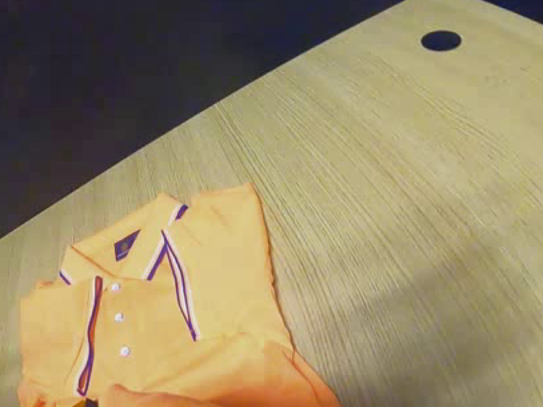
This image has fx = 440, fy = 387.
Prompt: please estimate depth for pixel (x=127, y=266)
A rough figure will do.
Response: 17 inches.

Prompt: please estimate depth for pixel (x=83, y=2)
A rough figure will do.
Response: 16 inches.

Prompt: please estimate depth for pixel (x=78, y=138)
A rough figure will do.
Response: 22 inches.

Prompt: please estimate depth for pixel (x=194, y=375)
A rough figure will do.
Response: 12 inches.

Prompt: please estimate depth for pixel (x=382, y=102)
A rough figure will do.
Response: 18 inches.

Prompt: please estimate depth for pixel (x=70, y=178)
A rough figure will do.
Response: 24 inches.

